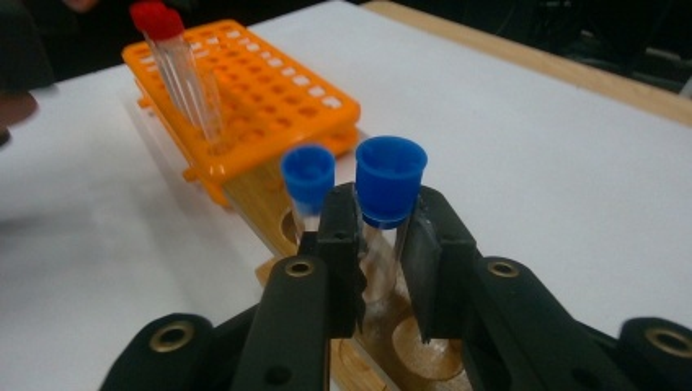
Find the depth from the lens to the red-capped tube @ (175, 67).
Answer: The red-capped tube @ (175, 67) lies at roughly 0.214m from the camera.
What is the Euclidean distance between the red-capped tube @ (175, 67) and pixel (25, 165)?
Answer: The red-capped tube @ (175, 67) and pixel (25, 165) sit about 0.209m from each other.
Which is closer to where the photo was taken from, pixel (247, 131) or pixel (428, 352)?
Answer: For pixel (247, 131) versus pixel (428, 352), closer to the camera is pixel (428, 352).
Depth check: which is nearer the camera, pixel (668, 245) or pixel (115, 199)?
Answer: From the camera's viewpoint, the closer of pixel (668, 245) and pixel (115, 199) is pixel (668, 245).
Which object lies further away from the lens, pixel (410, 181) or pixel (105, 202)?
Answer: Of the pair pixel (410, 181) and pixel (105, 202), the one farther out is pixel (105, 202).
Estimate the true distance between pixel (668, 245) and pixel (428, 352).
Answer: A straight line from pixel (668, 245) to pixel (428, 352) would be 0.231m long.
